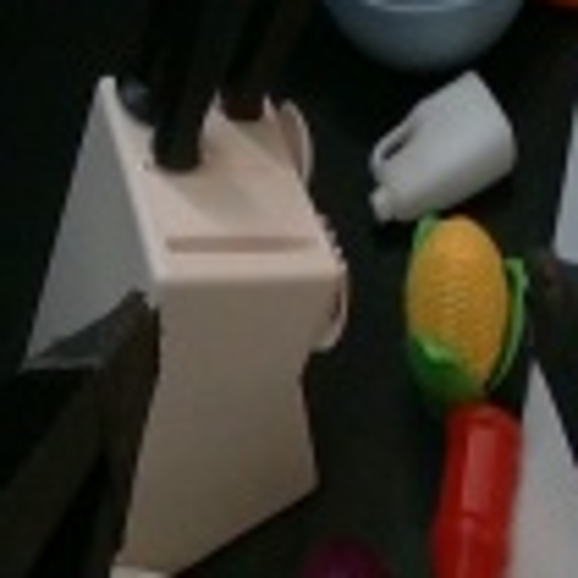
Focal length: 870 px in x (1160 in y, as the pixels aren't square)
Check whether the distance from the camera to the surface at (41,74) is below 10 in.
No.
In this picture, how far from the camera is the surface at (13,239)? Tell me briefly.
Roughly 17.7 in.
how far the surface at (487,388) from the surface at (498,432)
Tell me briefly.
roughly 0.6 in
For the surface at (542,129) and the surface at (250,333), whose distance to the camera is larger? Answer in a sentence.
The surface at (542,129) lies farther out.
